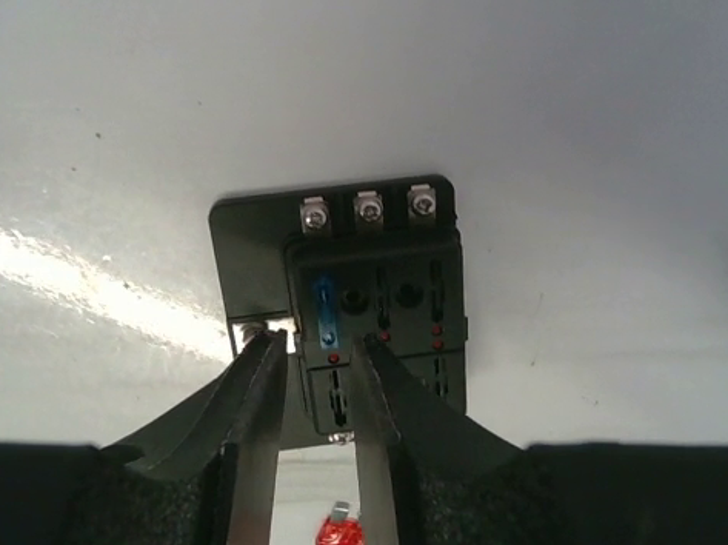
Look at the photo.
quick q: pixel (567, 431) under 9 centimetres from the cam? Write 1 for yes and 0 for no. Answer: 0
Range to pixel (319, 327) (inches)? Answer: 7
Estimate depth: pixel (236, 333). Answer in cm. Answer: 18
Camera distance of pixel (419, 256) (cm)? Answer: 16
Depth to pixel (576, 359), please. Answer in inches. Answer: 8
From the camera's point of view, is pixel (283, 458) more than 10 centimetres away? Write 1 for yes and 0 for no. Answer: 1
